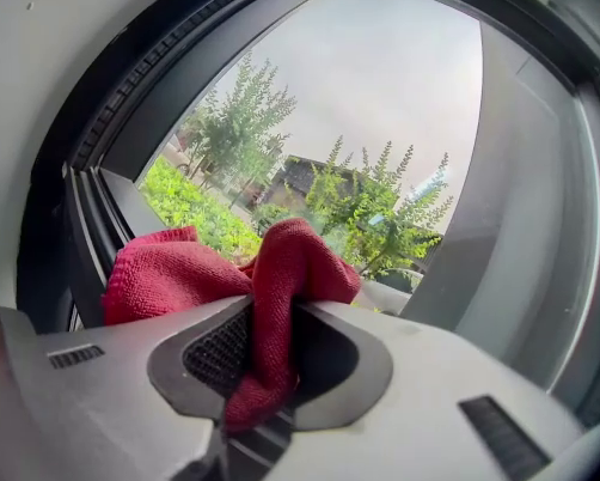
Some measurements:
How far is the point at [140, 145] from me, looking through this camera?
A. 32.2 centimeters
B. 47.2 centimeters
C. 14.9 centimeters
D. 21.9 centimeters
C. 14.9 centimeters
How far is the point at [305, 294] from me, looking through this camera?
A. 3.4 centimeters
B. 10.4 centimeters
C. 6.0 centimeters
B. 10.4 centimeters
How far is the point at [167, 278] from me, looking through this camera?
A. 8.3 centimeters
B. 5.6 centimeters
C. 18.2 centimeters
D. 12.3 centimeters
A. 8.3 centimeters
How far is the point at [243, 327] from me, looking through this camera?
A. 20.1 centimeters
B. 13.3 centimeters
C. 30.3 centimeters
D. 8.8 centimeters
D. 8.8 centimeters
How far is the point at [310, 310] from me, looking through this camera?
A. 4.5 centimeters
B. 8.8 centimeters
B. 8.8 centimeters
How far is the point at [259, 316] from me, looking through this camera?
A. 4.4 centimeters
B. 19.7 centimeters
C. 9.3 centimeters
C. 9.3 centimeters
